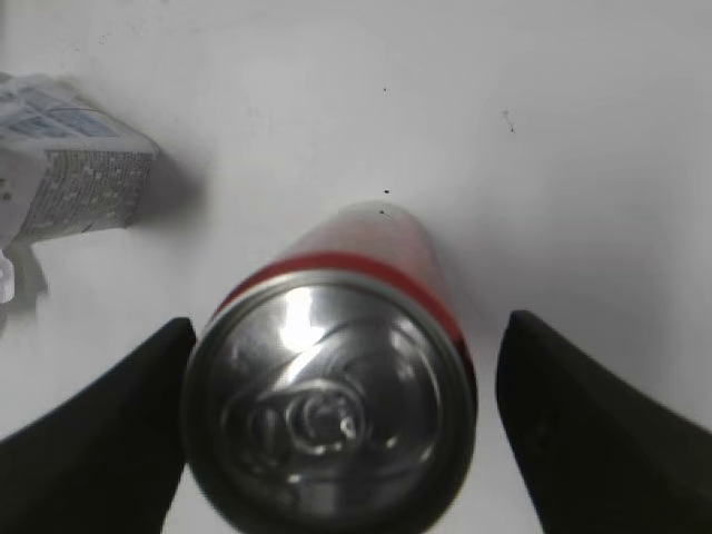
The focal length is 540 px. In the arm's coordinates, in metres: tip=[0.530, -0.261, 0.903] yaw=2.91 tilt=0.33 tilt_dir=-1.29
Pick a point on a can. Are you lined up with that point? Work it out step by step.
Can: pixel (329, 401)
Where the gripper would land: (353, 361)
Offset right in the image: about 0.001 m
Offset up in the image: about 0.005 m (measured in the arm's xy plane; from this camera angle, the point appears below the landing spot)
Image right, in the arm's axes = (cos(yaw), sin(yaw)) = (cos(2.91), sin(2.91)) = (-0.973, 0.230)
Image up, in the arm's axes = (-sin(yaw), cos(yaw)) = (-0.230, -0.973)
Move = offset right * image right + offset up * image up = 0.001 * (-0.973, 0.230) + 0.005 * (-0.230, -0.973) = (-0.002, -0.005) m
Target = tip + move = (0.530, -0.261) + (-0.002, -0.005) = (0.528, -0.266) m
Length of the move = sqrt((-0.002)^2 + (-0.005)^2) = 0.005 m
Lined up (within 0.02 m)? 0.005 < 0.02, so yes
